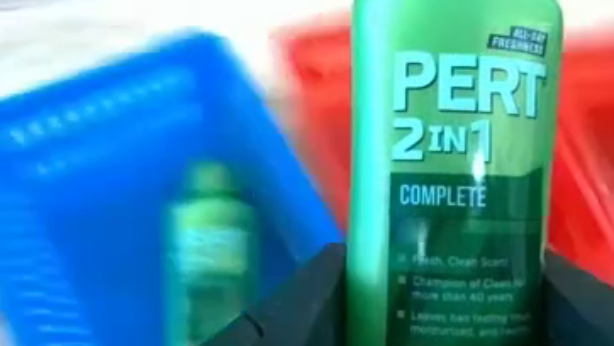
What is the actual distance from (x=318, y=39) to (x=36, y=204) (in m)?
0.154

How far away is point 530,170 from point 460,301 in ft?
0.074

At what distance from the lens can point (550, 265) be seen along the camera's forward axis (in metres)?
0.090

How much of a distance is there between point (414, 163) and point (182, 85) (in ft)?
0.651

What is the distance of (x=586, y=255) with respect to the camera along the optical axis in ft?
0.813

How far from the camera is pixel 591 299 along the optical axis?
76 mm

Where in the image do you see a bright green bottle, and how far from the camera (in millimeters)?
[455, 153], 79 millimeters

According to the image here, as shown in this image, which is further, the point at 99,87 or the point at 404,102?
the point at 99,87

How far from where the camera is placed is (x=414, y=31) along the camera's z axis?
0.270 feet

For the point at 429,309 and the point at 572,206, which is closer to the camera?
the point at 429,309

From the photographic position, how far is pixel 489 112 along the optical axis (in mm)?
79

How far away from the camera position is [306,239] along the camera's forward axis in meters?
0.232

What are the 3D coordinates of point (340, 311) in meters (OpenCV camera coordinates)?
(0.006, 0.022, 0.088)

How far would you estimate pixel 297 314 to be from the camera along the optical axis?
7.5cm

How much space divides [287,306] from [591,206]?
221 millimetres

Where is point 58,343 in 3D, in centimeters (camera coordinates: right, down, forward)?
(-9.0, 6.2, 21.4)

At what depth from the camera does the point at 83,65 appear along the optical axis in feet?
0.976

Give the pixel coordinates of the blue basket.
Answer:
(90, 202)

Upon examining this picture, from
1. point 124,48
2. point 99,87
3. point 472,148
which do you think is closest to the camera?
point 472,148
